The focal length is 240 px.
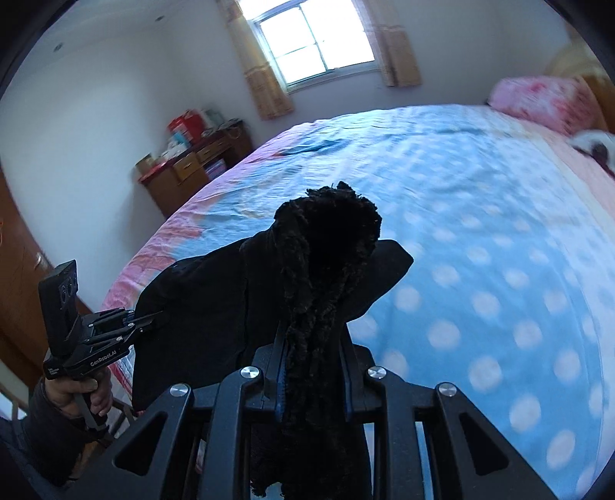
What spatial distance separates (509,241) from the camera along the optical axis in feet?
0.740

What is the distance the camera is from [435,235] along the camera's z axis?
0.282m

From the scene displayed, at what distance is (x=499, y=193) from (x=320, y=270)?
387 millimetres

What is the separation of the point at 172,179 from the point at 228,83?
133.3 cm

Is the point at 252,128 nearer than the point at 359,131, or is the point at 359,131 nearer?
the point at 359,131

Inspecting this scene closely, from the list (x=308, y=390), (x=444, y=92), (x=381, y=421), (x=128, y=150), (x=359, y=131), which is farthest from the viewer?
(x=128, y=150)

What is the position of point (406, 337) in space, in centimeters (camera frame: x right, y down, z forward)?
(9.2, 6.8, 20.4)

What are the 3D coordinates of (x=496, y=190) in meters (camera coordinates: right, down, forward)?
(0.325, -0.129, 0.302)

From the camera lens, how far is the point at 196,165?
70.36 inches

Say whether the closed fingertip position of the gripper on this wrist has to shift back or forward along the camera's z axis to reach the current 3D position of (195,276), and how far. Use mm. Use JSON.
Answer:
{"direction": "forward", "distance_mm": 95}

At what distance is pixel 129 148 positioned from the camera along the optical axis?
5.231 ft

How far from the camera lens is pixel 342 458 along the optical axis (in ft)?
0.251

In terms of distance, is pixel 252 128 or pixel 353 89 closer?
pixel 353 89

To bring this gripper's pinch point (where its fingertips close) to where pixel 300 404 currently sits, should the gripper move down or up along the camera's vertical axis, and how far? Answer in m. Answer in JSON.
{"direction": "down", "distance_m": 0.023}

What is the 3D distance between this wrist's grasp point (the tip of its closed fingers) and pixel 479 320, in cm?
17.0

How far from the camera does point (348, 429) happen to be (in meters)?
0.082

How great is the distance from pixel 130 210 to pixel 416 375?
244.4 centimetres

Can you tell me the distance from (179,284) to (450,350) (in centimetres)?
27.3

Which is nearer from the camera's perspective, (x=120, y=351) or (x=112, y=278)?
(x=120, y=351)

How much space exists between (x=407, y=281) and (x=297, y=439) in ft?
0.678

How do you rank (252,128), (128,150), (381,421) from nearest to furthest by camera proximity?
(381,421), (128,150), (252,128)

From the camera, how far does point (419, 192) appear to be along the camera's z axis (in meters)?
0.366

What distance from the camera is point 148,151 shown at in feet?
5.870

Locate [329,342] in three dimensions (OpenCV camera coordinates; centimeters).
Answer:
(0.9, 3.4, 9.9)

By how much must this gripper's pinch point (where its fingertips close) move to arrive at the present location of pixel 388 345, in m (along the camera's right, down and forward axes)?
(0.073, 0.040, 0.077)

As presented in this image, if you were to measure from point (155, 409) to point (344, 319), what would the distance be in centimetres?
8.7

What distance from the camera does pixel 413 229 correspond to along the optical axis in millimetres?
307
